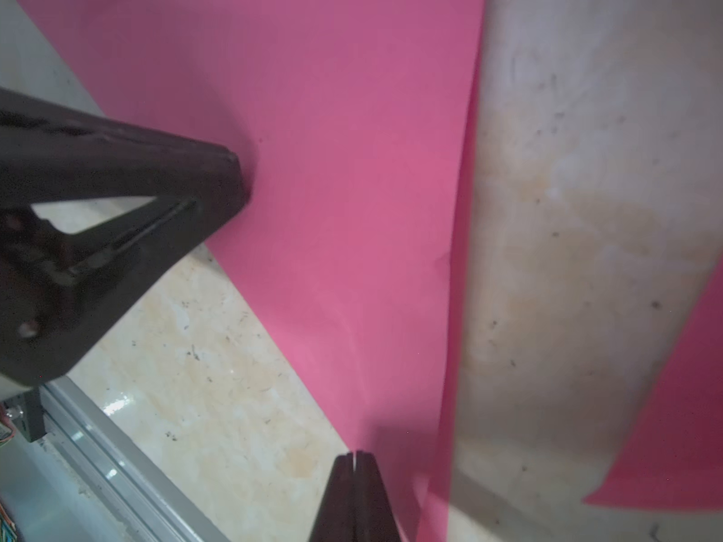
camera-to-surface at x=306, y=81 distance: 8.2 cm.
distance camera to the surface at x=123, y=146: 7.7 cm.
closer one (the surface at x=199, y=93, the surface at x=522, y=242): The surface at x=522, y=242.
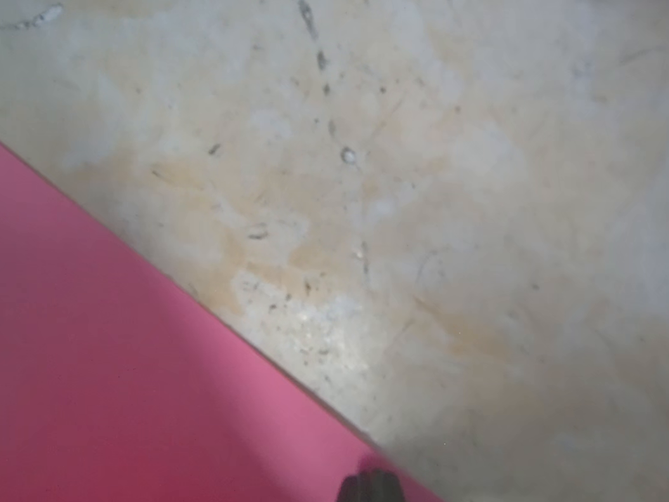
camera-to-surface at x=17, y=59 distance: 11.3 cm.
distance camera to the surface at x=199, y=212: 10.1 cm.
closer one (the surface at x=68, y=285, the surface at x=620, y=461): The surface at x=620, y=461.
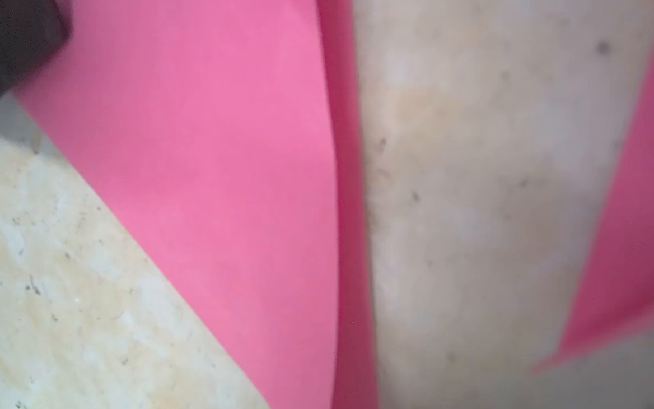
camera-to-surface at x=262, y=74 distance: 7.0 cm.
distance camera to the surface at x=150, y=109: 7.8 cm.
